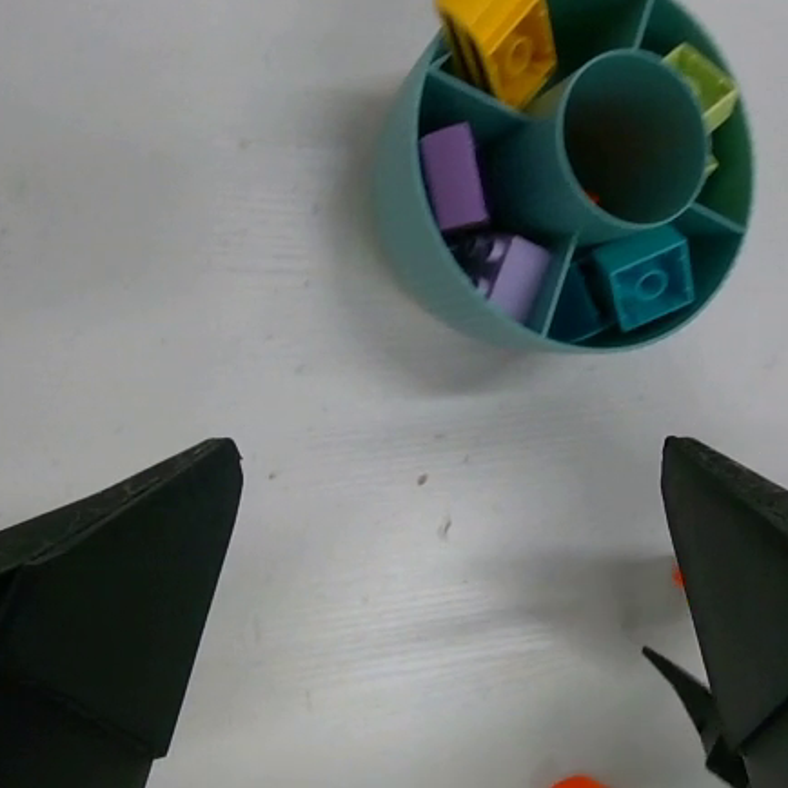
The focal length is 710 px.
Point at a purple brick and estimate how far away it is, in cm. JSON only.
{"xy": [451, 147], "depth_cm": 23.4}
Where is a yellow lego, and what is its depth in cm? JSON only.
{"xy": [494, 13], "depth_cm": 23.6}
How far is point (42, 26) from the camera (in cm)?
28.3
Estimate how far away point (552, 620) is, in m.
0.371
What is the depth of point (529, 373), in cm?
36.4
